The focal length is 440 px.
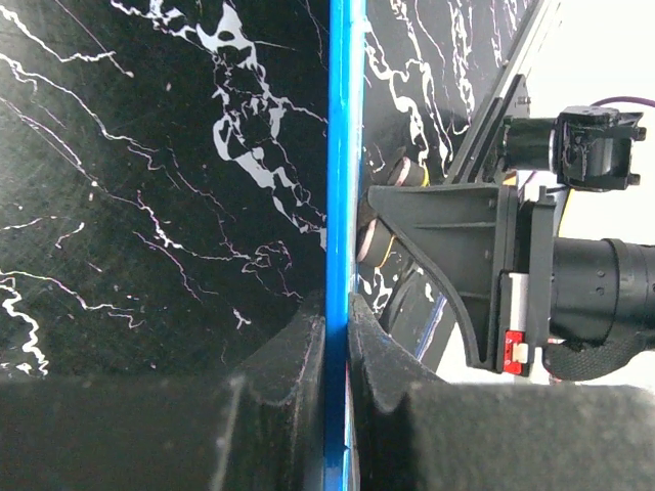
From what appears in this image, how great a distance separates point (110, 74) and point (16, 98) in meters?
0.04

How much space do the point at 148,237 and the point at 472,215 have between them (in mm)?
170

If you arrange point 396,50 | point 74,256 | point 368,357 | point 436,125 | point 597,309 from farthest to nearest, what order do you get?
point 436,125, point 396,50, point 597,309, point 74,256, point 368,357

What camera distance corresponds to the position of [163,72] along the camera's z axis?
197 mm

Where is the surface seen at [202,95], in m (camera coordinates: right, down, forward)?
(-0.060, -0.072, 0.214)

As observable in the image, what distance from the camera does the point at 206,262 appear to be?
228mm

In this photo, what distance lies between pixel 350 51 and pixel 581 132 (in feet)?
1.41

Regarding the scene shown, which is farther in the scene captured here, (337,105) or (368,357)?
(337,105)

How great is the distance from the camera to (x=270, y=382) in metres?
0.07

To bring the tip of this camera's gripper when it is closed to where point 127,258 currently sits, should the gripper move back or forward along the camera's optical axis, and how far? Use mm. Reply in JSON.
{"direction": "forward", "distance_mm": 46}

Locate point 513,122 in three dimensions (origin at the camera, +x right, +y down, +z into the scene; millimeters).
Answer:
(222, -147, 519)

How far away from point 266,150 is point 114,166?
0.09m

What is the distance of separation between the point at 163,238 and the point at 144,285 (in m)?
0.02

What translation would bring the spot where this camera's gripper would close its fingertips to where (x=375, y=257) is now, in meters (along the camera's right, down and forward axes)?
(0.027, -0.012, 0.120)

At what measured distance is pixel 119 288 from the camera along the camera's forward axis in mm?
194

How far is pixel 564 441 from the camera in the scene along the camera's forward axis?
0.098 feet

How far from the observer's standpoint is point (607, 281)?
0.22 metres

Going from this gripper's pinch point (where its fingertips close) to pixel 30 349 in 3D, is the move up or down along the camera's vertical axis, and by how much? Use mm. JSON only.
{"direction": "down", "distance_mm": 20}

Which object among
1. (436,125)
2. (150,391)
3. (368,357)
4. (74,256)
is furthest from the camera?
(436,125)

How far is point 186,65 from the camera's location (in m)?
0.20

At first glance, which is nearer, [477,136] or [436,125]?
[436,125]

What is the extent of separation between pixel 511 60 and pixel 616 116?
0.520 feet

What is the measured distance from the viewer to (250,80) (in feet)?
0.77

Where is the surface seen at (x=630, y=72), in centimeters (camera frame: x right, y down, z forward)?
(47.8, -27.3, 67.5)

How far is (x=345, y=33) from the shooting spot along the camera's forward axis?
106mm

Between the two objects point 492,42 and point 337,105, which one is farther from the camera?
point 492,42

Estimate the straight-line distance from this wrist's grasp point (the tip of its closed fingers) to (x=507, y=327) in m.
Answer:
0.11
